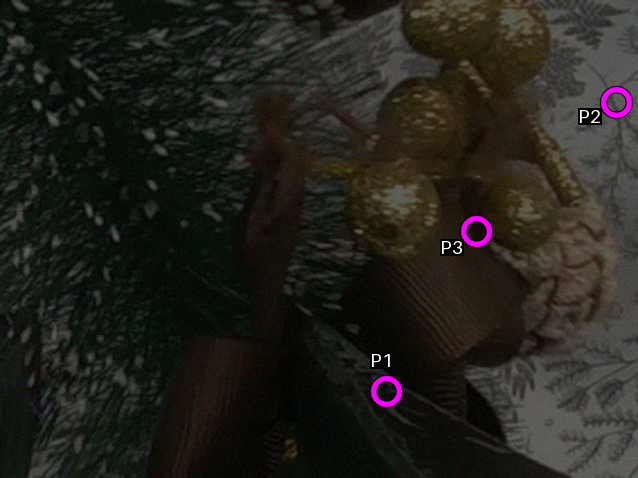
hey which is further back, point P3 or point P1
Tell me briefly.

Probably point P3.

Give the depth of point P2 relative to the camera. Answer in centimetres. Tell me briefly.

Approximately 52.3cm.

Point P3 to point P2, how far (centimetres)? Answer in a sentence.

They're about 40.8cm apart.

